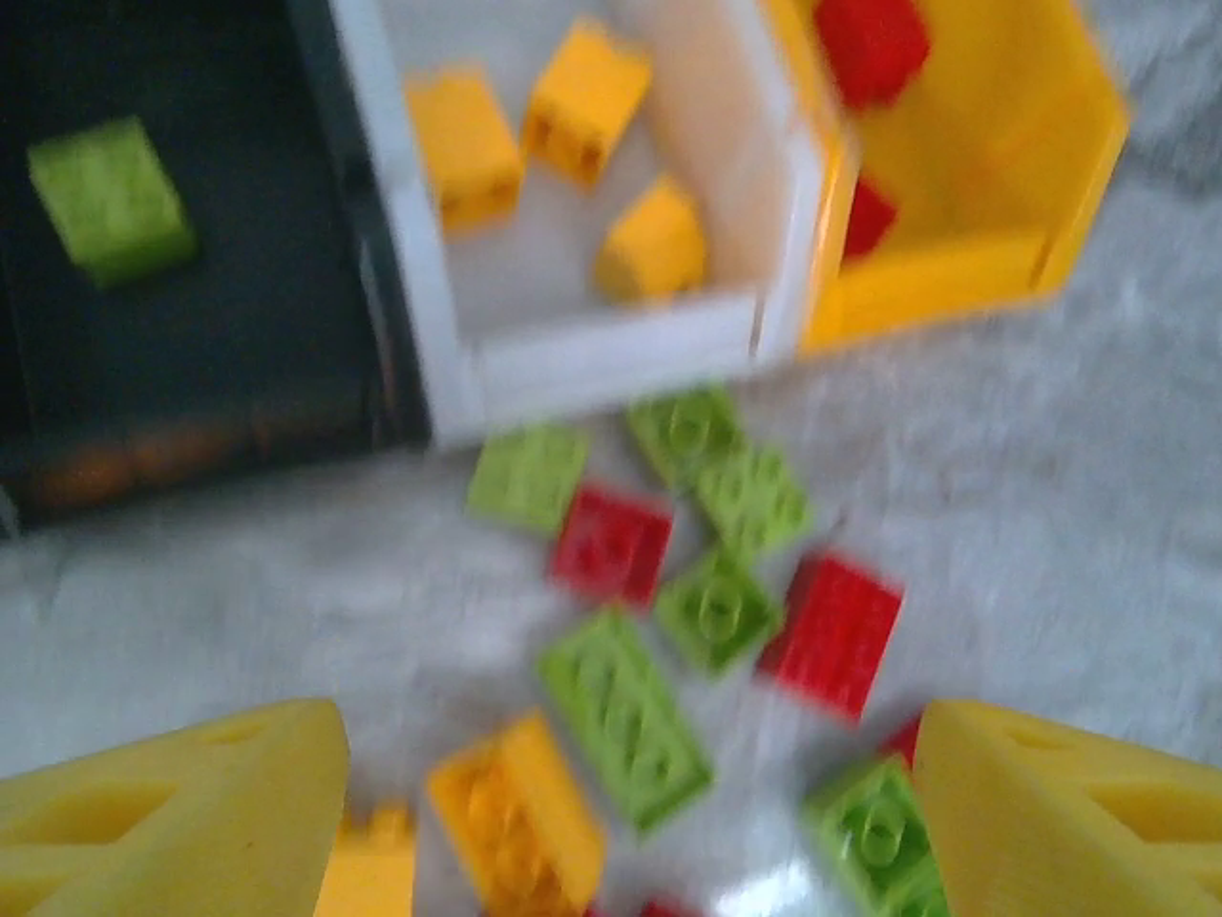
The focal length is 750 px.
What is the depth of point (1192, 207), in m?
0.357
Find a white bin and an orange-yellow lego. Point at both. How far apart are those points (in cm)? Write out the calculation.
White bin: at (520, 342), depth ≈ 21.3 cm
Orange-yellow lego: at (524, 831), depth ≈ 20.4 cm
Gap across the image ≈ 13.5 cm
Depth gap = 21.3 − 20.4 = 0.9 cm
Straight-line distance = √(gap across the image² + depth gap²) = √(13.5² + 0.9²) = 13.5 cm
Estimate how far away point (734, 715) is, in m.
0.251
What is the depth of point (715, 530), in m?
0.260
